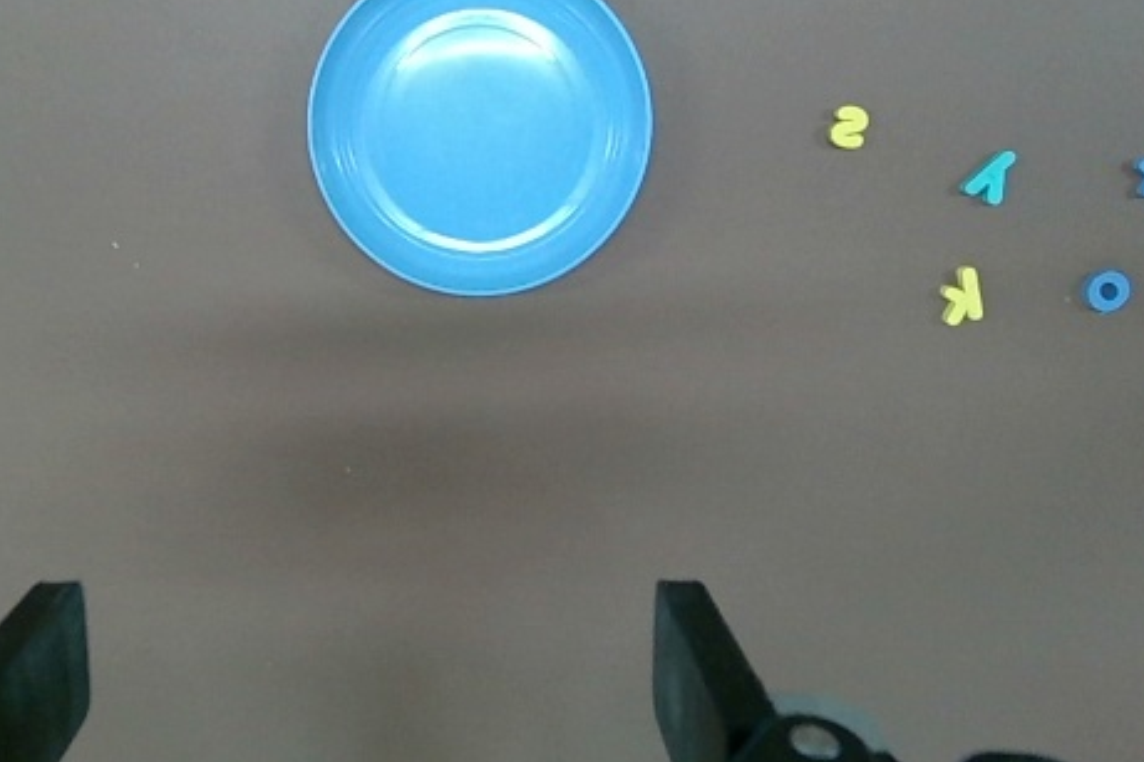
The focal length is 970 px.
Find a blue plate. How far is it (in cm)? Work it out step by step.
Pixel: (480, 90)
Opposite edges: (308, 122), (651, 122)
Size in the image = 651 - 308 = 343 px
Physical size ≈ 19.7 cm
Depth = focal length · physical size / size in the image = 970 · 19.7 / 343 = 55.7 cm
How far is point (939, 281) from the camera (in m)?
0.583
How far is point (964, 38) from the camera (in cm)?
56.1
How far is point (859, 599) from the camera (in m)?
0.614
